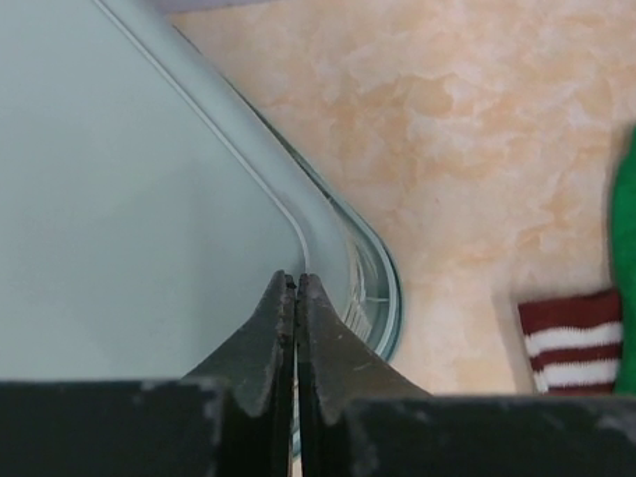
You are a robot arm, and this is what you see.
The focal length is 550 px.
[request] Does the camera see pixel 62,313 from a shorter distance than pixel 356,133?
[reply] yep
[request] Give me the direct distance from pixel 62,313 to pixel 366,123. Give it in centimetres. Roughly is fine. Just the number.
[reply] 22
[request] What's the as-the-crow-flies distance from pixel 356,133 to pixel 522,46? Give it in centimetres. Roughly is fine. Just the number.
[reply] 12
